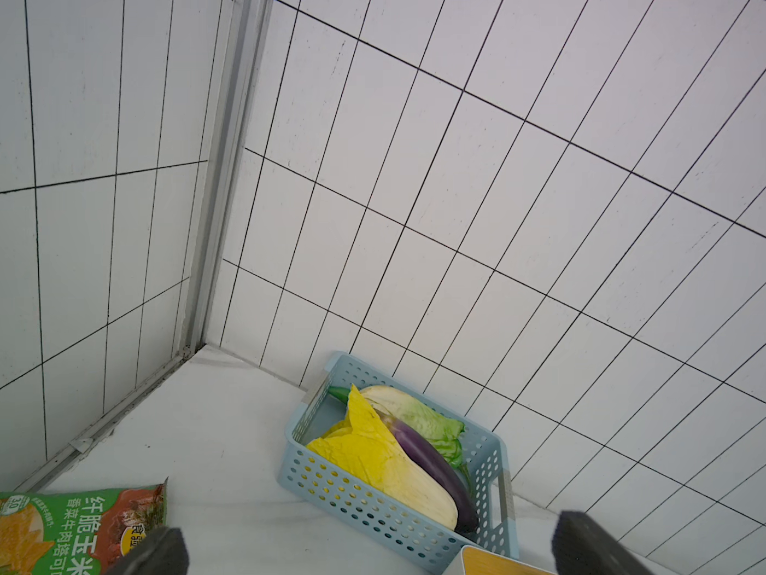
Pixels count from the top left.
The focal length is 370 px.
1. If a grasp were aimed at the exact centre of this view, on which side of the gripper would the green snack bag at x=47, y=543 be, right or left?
Left.
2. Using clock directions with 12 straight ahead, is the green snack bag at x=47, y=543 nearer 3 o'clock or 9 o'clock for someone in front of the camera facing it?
3 o'clock.
